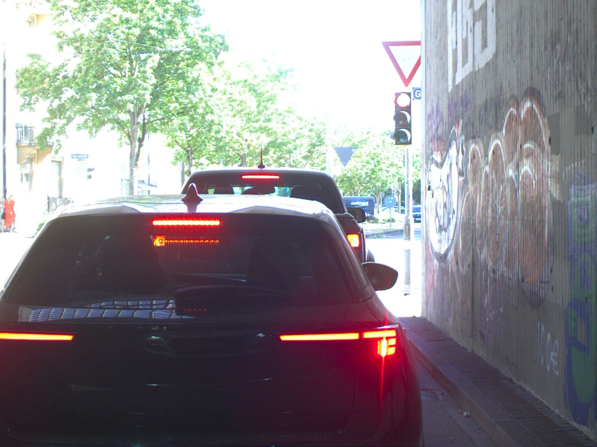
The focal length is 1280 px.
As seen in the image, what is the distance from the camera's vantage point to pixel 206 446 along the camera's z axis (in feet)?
14.1

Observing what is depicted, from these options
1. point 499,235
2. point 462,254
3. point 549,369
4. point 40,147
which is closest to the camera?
point 549,369

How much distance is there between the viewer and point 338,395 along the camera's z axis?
4.52 m

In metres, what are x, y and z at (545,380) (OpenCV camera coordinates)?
(1.76, 1.12, 9.10)

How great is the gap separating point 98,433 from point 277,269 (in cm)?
89

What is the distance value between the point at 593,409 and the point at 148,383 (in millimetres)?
4100

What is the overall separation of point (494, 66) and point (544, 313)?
2984 millimetres

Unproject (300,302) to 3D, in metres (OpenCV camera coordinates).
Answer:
(0.01, 0.28, 4.50)

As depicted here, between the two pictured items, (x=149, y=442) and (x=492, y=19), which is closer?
(x=149, y=442)

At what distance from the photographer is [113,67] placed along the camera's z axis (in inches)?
2128

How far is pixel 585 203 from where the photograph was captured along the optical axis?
7.93 metres

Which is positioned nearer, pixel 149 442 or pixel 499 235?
pixel 149 442

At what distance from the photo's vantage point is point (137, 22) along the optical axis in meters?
53.3

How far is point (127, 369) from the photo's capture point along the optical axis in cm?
437

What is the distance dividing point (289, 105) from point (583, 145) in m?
70.1

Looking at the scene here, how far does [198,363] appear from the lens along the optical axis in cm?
430

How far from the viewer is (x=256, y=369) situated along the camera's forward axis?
14.1 ft

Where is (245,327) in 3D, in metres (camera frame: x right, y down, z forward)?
(-0.18, 0.36, 4.38)

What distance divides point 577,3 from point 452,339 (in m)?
5.94

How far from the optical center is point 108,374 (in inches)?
170

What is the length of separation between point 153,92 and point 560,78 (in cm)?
4600

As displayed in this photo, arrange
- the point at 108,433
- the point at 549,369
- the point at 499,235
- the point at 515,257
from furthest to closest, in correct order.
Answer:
the point at 499,235 > the point at 515,257 > the point at 549,369 > the point at 108,433

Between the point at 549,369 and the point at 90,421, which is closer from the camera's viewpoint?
the point at 90,421
